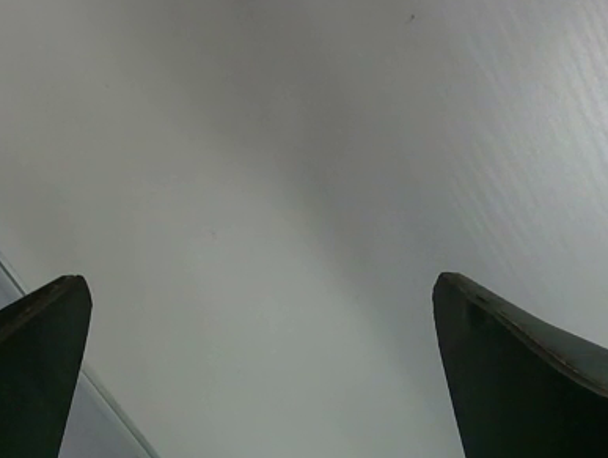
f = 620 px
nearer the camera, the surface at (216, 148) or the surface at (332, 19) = surface at (332, 19)
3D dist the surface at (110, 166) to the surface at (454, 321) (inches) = 8
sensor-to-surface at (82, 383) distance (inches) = 16
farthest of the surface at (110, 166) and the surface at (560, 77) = surface at (110, 166)
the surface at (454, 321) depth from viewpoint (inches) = 5
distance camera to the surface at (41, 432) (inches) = 5
